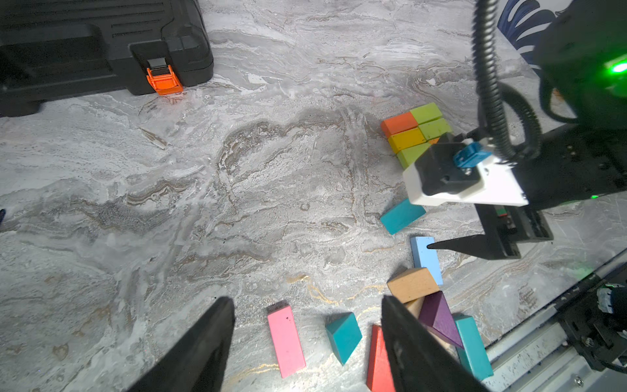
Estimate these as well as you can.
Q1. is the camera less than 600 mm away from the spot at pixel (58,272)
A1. Yes.

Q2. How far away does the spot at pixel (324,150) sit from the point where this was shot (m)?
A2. 0.360 m.

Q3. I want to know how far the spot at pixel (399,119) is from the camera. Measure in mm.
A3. Approximately 386 mm.

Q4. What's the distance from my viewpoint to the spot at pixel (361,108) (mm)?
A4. Somewhere near 401 mm.

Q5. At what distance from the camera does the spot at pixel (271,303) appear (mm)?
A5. About 273 mm from the camera.

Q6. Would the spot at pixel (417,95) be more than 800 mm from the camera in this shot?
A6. No.

